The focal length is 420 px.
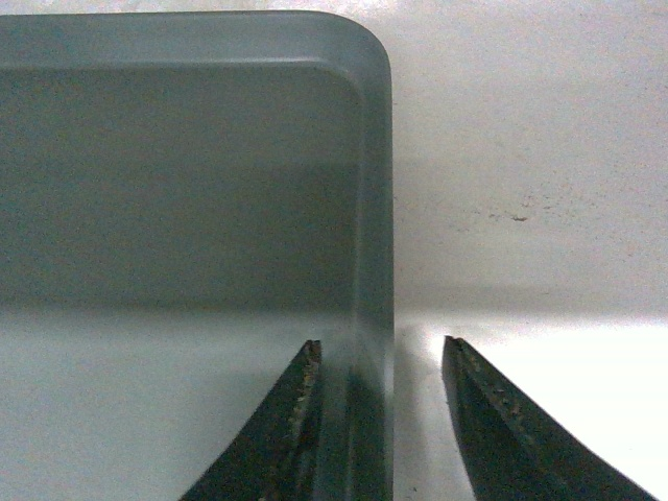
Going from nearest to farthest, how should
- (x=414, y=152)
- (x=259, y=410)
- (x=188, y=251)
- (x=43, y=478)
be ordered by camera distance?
(x=259, y=410) < (x=43, y=478) < (x=188, y=251) < (x=414, y=152)

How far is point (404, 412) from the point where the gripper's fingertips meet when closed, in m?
0.02

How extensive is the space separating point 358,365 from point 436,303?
0.03m

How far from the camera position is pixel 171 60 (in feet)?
0.55

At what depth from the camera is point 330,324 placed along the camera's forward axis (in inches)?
4.38

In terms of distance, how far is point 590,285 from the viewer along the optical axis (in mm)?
120

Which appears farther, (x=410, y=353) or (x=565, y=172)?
(x=565, y=172)

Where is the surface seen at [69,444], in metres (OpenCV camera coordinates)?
(-0.065, 0.045, 0.099)

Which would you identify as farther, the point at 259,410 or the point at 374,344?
the point at 374,344

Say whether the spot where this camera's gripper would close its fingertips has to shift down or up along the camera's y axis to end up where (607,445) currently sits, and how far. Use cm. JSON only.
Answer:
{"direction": "down", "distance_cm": 2.3}

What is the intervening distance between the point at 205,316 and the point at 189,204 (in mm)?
42

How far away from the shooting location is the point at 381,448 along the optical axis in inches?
3.55

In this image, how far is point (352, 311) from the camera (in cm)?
11.3

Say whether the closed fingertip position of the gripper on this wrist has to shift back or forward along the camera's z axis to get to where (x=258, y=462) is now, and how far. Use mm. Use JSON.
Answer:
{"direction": "back", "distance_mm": 37}

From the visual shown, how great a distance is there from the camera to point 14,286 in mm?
122

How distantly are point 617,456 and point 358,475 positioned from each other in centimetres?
6.2

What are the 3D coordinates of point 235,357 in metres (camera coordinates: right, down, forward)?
(-0.027, 0.026, 0.108)

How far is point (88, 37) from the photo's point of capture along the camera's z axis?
166 millimetres

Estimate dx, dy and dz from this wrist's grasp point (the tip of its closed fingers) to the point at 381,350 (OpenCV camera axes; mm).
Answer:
(1, 0, 0)

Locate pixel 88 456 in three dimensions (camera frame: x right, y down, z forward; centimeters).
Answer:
(-6.0, 4.8, 9.8)

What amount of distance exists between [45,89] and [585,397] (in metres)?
0.22

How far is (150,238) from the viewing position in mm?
129

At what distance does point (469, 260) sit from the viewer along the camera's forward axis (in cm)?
12.7

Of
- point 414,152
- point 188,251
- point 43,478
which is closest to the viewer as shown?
point 43,478

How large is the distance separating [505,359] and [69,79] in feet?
0.63

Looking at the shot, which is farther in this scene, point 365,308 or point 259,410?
point 365,308

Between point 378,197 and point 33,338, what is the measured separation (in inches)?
4.06
